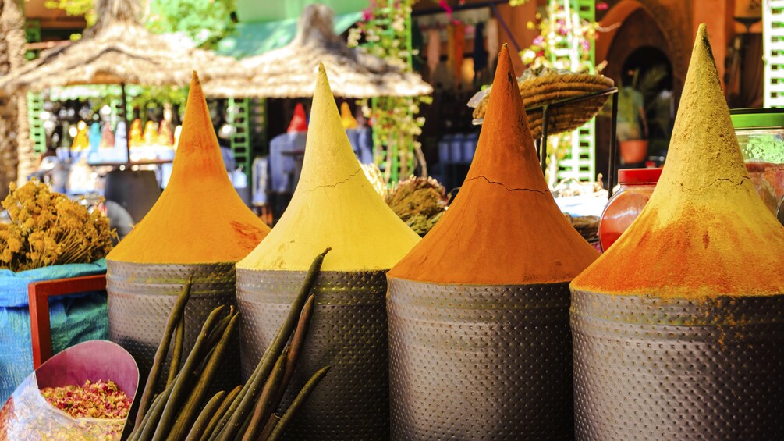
[request] What depth would a depth sensor at the camera report for the yellow spice cone @ (332, 207)?
[reply] Seen from the camera, the yellow spice cone @ (332, 207) lies at a depth of 3.04 m.
[request] Give the depth of the perforated metal container @ (480, 360) relative to the camera.
[reply] The perforated metal container @ (480, 360) lies at roughly 2.62 m from the camera.
[request] What is the distance between the camera and the spot at pixel (56, 220)?
[reply] From where the picture was taken, the spot at pixel (56, 220) is about 3.97 m away.
[request] Any idea how far the perforated metal container @ (480, 360) is from the spot at pixel (440, 378)?
[reply] In the real scene, the perforated metal container @ (480, 360) and the spot at pixel (440, 378) are separated by 0.10 m, point to point.
